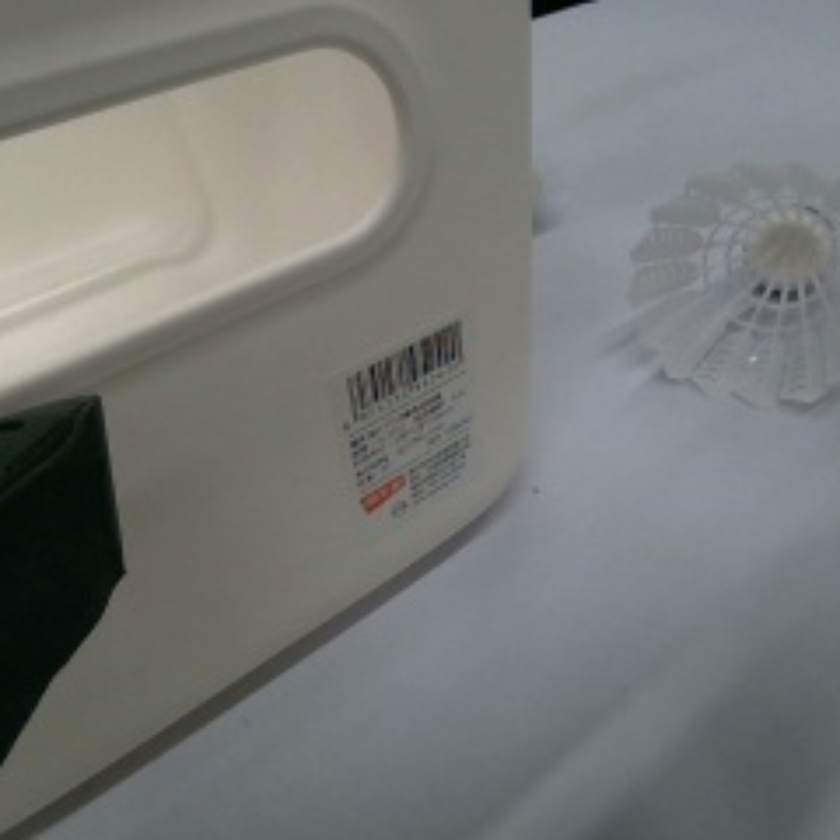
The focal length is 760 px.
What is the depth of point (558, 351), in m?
0.234
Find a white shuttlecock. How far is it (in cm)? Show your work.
Pixel: (726, 239)
Opposite edges: (766, 169), (766, 404)
Apparent span = 404 - 169 = 235 px
Real span: about 6.1 cm
Depth = focal length * real span / apparent span = 760 * 6.1 / 235 = 19.7 cm
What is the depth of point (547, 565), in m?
0.170
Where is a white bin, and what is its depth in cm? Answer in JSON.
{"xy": [166, 204], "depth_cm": 31.7}
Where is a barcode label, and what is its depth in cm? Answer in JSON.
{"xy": [397, 376], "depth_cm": 13.4}
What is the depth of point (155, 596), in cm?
12.2
